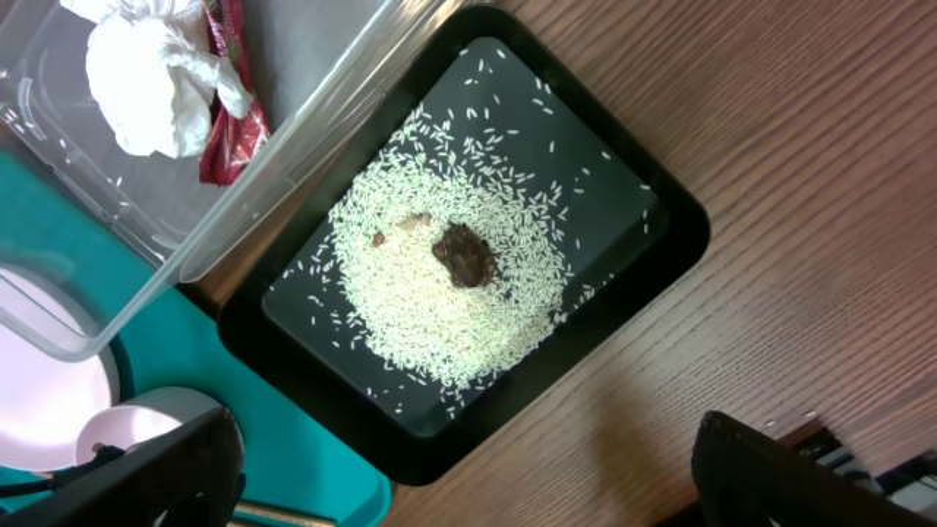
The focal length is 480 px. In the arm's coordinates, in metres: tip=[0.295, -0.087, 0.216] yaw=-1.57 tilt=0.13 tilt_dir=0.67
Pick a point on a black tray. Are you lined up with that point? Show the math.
Black tray: pixel (639, 224)
Where the gripper would land: (494, 205)
Error right in the image ≈ 0.092 m
Error up in the image ≈ -0.011 m
Image right, in the arm's axes = (cos(yaw), sin(yaw)) = (cos(-1.57), sin(-1.57)) = (0.001, -1.000)
Image up, in the arm's axes = (-sin(yaw), cos(yaw)) = (1.000, 0.001)
Move = error right * image right + error up * image up = 0.092 * (0.001, -1.000) + (-0.011) * (1.000, 0.001) = (-0.011, -0.092) m
New position = tip + move = (0.295, -0.087) + (-0.011, -0.092) = (0.284, -0.179) m
Length of the move = sqrt((-0.011)^2 + (-0.092)^2) = 0.093 m
Lined up (within 0.02 m)? 0.093 >= 0.02, so no
